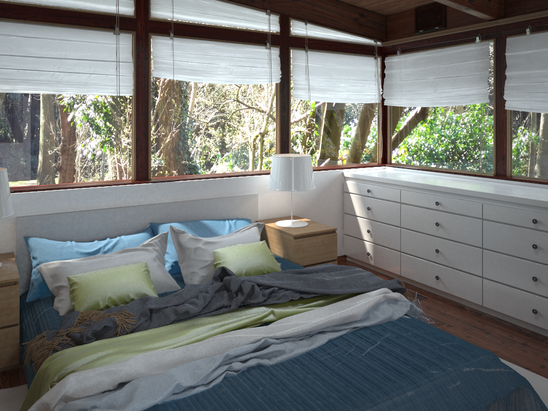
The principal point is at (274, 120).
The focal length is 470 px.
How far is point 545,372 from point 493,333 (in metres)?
0.48

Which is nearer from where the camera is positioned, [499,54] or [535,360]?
[535,360]

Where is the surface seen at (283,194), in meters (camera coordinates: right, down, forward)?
(0.09, 0.68, 4.30)

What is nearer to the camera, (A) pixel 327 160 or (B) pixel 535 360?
(B) pixel 535 360

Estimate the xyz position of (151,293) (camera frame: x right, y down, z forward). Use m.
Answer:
(-0.73, 1.02, 2.77)

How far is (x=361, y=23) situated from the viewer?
5037 millimetres

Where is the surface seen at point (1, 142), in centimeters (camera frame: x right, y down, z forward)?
(-189, 15, 324)

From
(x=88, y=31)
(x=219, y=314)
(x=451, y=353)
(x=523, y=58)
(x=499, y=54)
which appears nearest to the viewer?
(x=451, y=353)

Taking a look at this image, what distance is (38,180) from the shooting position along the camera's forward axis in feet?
11.0

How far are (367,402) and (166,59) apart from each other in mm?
2848

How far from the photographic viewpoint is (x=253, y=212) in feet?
13.4

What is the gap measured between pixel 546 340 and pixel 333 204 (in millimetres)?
2087

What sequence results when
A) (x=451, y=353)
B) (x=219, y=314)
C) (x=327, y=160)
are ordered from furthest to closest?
(x=327, y=160)
(x=219, y=314)
(x=451, y=353)

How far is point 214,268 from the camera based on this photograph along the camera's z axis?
10.3ft

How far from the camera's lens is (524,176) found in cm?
384

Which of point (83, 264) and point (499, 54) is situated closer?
point (83, 264)

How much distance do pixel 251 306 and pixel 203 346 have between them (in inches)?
20.8

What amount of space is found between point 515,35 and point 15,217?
4.06 metres

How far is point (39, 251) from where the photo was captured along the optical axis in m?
3.01

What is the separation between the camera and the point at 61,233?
10.8ft

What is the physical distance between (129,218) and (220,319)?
141 centimetres

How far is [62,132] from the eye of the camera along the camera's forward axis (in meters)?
3.44

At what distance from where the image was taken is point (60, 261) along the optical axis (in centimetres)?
291
